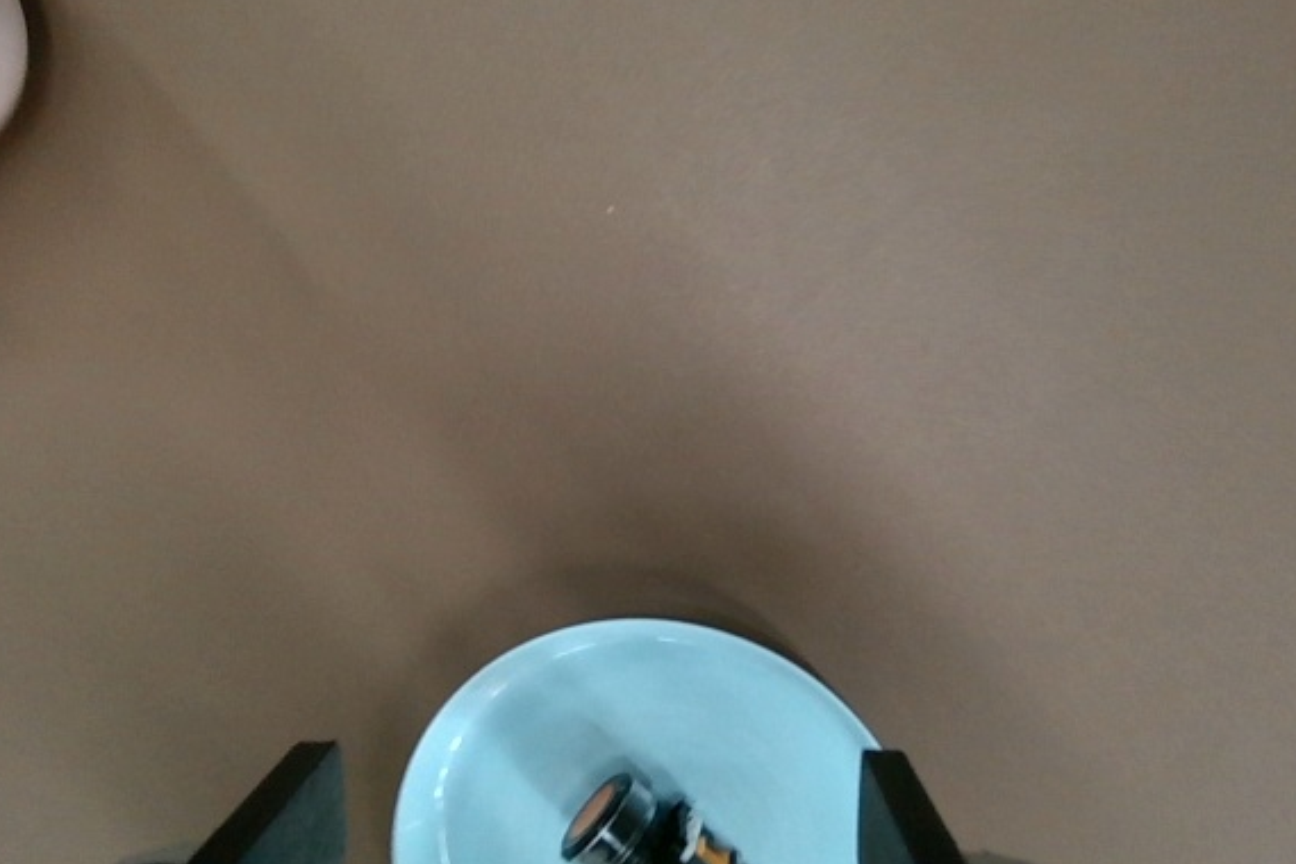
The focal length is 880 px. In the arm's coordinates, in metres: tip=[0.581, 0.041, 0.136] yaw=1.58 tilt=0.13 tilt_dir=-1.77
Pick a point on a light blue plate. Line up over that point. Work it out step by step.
Light blue plate: pixel (480, 778)
Spot straight below the gripper: (685, 586)
Offset right in the image ≈ -0.074 m
Offset up in the image ≈ -0.070 m
Image right, in the arm's axes = (cos(yaw), sin(yaw)) = (cos(1.58), sin(1.58)) = (-0.009, 1.000)
Image up, in the arm's axes = (-sin(yaw), cos(yaw)) = (-1.000, -0.009)
Move = offset right * image right + offset up * image up = -0.074 * (-0.009, 1.000) + (-0.070) * (-1.000, -0.009) = (0.071, -0.073) m
New position = tip + move = (0.581, 0.041) + (0.071, -0.073) = (0.652, -0.032) m
Length of the move = sqrt(0.071^2 + (-0.073)^2) = 0.102 m
Lined up before the move (within 0.02 m)? 0.102 >= 0.02, so no
